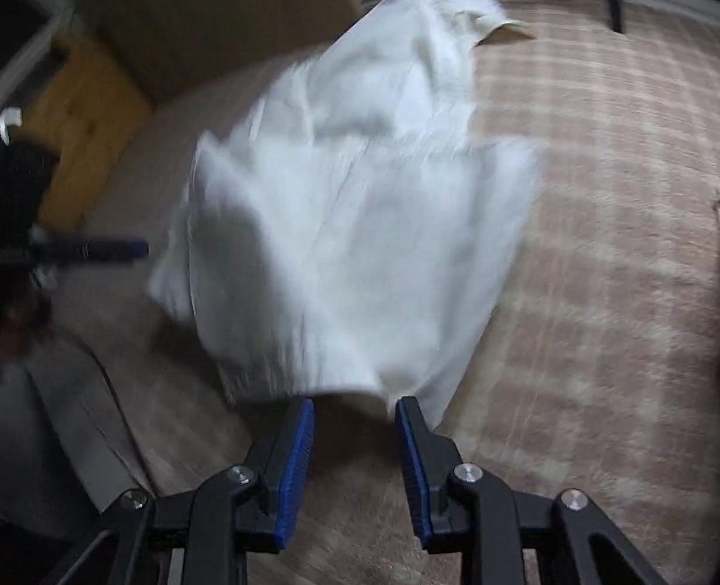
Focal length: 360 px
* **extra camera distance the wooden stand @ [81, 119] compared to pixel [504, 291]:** 379 millimetres.
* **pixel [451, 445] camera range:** 89 millimetres.
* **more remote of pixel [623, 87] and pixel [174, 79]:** Pixel [174, 79].
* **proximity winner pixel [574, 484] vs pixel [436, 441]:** Pixel [436, 441].
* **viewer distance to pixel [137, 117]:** 673 millimetres.
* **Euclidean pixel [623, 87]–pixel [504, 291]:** 217 millimetres.
